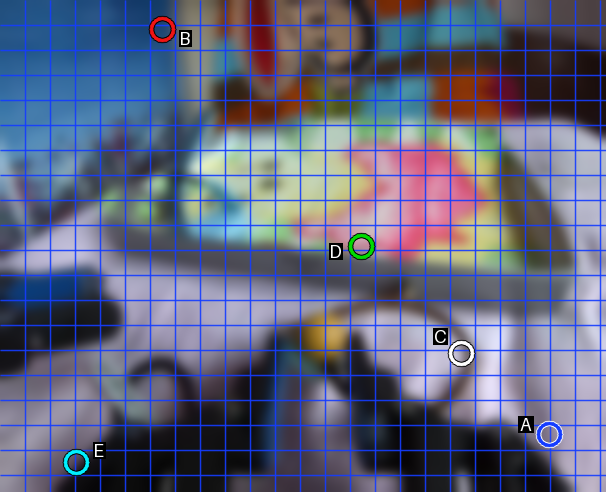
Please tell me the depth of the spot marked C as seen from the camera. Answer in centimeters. Depth: 13.2 centimeters.
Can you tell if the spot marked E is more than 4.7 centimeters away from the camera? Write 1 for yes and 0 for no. 1
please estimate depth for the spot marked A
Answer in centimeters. That's 8.3 centimeters.
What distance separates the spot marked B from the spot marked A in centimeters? My estimate is 137.7 centimeters.
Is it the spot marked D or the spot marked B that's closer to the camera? Closer: the spot marked D
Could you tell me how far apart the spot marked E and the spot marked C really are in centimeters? roughly 19.3 centimeters
